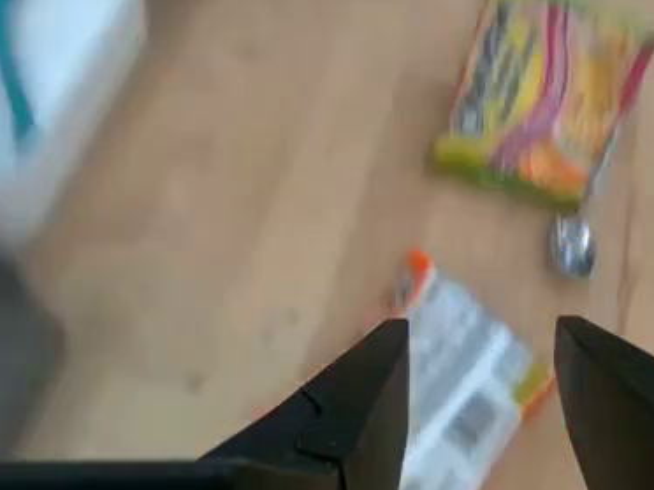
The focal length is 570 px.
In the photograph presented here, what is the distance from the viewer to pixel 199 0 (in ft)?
1.31

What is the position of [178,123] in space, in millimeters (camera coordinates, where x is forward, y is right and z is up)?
(369, -89, 75)

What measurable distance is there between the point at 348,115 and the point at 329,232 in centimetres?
8.6

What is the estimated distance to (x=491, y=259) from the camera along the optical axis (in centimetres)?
36.0

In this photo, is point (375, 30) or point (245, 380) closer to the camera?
point (245, 380)

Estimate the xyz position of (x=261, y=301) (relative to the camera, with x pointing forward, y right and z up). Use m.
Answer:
(0.337, -0.036, -0.032)

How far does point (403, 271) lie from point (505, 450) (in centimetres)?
12.2

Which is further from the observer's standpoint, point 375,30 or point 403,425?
point 375,30

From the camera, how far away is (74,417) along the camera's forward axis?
31.0cm

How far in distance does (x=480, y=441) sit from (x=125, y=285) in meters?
0.21

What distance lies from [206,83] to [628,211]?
0.30 metres

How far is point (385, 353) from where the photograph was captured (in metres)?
0.09

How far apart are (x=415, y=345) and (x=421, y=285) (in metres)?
0.04

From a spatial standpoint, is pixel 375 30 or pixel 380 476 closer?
pixel 380 476

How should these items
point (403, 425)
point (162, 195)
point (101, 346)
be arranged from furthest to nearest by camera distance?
point (162, 195) > point (101, 346) > point (403, 425)

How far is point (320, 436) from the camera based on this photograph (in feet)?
0.21

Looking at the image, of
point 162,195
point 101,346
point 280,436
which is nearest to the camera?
point 280,436

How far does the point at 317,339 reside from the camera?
0.33 m

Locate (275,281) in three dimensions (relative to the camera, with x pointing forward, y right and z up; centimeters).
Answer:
(34.2, -2.9, -2.1)

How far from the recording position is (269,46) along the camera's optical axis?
0.40 metres

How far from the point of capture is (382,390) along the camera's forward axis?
0.249 feet

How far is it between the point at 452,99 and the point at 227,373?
236 millimetres

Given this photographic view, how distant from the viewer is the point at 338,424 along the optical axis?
0.07m
